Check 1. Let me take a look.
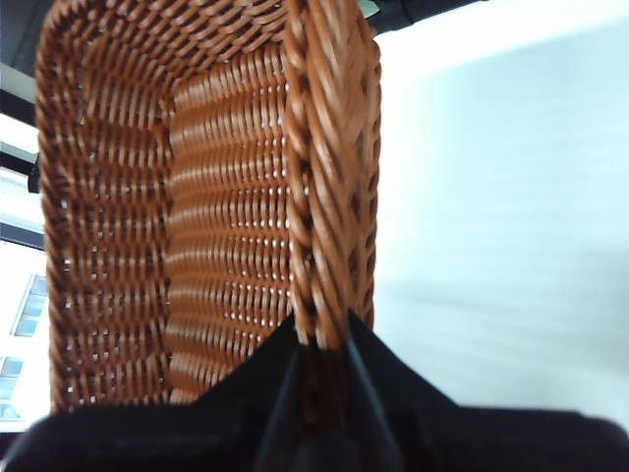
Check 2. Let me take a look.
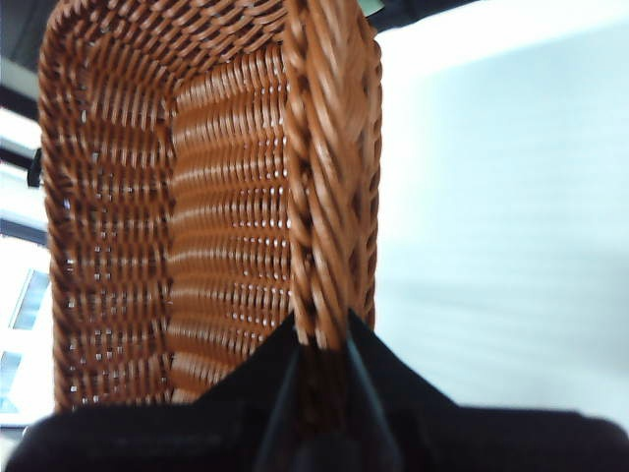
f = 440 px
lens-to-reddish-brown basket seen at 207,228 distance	23.6 cm
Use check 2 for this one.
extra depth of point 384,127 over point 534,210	12.2 cm
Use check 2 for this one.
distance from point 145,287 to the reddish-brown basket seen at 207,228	5.3 cm
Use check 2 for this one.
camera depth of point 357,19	11.8 cm
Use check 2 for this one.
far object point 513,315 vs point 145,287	Point 513,315
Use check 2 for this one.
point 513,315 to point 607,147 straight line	12.5 cm
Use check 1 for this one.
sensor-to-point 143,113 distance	25.6 cm
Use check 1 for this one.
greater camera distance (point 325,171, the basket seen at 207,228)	The basket seen at 207,228
